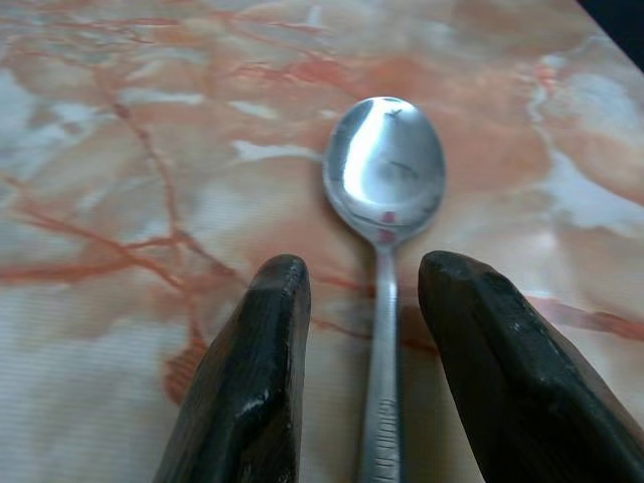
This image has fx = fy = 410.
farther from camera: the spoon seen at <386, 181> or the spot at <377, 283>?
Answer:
The spoon seen at <386, 181> is farther.
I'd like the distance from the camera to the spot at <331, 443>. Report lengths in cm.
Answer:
8.5 centimetres, roughly.
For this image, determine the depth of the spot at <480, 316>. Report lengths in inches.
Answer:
Depth: 2.8 inches.
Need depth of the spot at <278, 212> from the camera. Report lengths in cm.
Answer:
It's 13.0 centimetres away.
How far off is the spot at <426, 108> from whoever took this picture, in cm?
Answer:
The spot at <426, 108> sits about 17.2 centimetres away.
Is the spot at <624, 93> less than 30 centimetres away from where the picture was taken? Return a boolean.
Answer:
true
